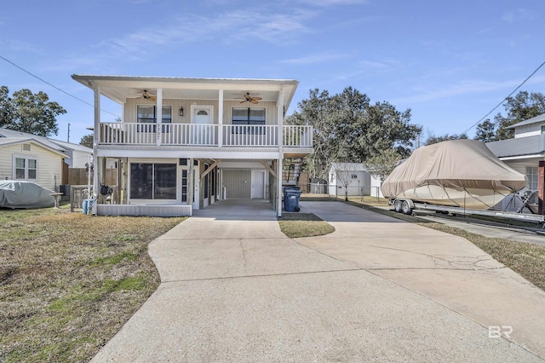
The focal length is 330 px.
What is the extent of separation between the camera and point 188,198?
14.0 metres

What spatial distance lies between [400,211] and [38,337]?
16.2 m

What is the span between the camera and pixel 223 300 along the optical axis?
14.7ft

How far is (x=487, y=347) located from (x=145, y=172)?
1540cm

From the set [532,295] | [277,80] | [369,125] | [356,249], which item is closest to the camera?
[532,295]

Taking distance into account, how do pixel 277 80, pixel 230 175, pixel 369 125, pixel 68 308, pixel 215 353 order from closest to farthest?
pixel 215 353, pixel 68 308, pixel 277 80, pixel 230 175, pixel 369 125

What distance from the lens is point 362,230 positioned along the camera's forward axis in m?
10.6

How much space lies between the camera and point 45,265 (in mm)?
5992

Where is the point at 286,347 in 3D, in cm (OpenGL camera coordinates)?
(14, -163, -323)

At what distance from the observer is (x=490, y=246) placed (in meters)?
8.22

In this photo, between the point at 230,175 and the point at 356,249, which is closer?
the point at 356,249

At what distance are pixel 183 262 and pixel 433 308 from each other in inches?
173

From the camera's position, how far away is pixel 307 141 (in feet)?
46.1

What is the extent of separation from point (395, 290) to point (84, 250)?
6.49m

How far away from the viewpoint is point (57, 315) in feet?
12.7

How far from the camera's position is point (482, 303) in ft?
14.7

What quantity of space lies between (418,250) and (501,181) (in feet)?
21.5

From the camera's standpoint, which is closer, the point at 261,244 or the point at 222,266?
the point at 222,266

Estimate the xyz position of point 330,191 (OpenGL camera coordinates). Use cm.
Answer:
(640, -107, -3594)

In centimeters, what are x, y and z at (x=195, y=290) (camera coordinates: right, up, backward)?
(-115, -162, -490)

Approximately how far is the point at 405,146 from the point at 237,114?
107 feet

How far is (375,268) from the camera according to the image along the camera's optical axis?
6102 millimetres

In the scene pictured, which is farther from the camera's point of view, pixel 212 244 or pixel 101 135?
pixel 101 135
